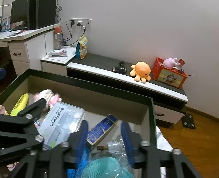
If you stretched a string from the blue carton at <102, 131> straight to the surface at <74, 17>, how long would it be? They're about 121.6 cm apart.
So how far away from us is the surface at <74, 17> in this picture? Looks like 96.6 cm.
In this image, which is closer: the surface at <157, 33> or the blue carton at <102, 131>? That's the blue carton at <102, 131>.
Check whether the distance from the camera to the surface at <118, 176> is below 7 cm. No
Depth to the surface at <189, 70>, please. Around 104.3 cm.
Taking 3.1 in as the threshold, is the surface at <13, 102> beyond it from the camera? Yes
